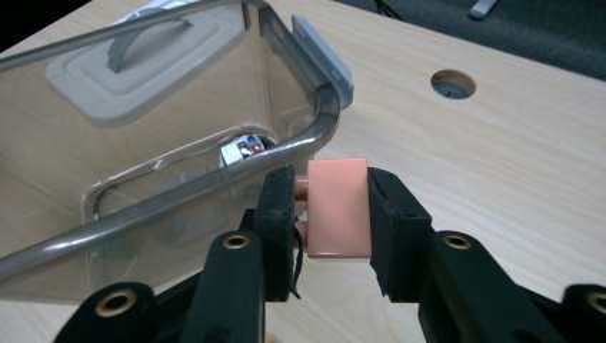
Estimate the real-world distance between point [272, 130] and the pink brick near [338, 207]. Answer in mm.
239

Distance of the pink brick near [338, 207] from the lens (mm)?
97

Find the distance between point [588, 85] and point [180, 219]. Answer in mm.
440

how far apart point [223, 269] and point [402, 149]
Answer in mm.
278

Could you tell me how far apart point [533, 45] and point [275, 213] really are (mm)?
1688

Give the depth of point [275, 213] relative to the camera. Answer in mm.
75

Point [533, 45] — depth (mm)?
1316

